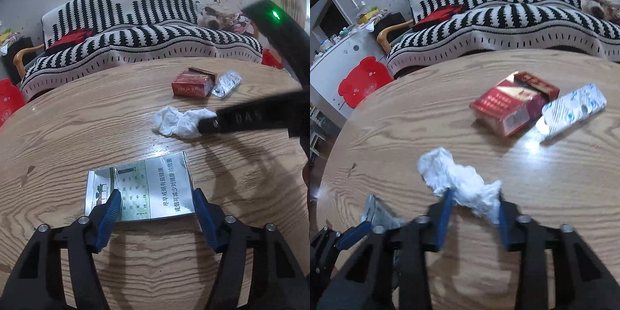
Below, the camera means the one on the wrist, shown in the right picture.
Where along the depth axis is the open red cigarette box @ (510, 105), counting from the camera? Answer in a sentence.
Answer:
The z-distance from the camera to the open red cigarette box @ (510, 105) is 13.6 cm.
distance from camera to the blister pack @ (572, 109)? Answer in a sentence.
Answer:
The blister pack @ (572, 109) has a depth from the camera of 11.5 cm.
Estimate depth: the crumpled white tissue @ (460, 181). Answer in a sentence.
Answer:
The z-distance from the camera to the crumpled white tissue @ (460, 181) is 11.8 cm.
